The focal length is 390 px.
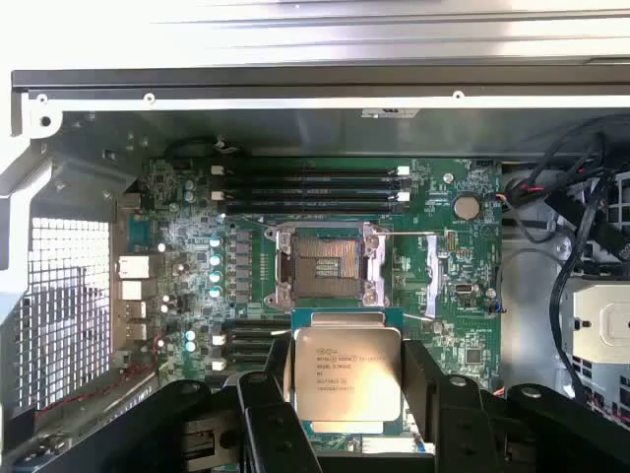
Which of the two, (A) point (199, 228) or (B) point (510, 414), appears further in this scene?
(A) point (199, 228)

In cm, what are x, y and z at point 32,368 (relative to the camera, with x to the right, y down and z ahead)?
(-16.2, 7.3, 22.1)

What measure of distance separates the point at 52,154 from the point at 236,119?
0.101m

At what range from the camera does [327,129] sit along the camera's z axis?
0.817 ft

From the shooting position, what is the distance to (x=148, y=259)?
0.980 ft

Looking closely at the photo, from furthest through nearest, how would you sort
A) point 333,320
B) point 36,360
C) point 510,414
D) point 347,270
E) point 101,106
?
point 347,270, point 36,360, point 101,106, point 333,320, point 510,414

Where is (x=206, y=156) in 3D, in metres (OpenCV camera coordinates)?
(-0.089, -0.070, 0.318)

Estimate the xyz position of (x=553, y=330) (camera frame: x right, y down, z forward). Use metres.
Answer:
(0.171, 0.064, 0.275)

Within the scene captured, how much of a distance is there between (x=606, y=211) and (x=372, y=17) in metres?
0.236

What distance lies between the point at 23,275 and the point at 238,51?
240mm

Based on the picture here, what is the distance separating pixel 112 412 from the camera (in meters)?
0.273

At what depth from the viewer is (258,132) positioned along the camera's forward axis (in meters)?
0.268

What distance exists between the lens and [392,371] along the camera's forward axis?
139 mm

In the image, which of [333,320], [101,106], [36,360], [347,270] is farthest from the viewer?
[347,270]

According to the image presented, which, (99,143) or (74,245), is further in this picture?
(74,245)

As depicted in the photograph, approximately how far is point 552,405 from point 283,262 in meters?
0.239

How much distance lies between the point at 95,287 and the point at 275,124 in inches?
6.83

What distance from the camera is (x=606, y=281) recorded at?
245 millimetres

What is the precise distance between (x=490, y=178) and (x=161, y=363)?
31.5 cm

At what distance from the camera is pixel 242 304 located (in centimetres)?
32.3

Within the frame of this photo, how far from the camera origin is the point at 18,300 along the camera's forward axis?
0.621 feet

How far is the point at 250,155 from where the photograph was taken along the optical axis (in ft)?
1.062
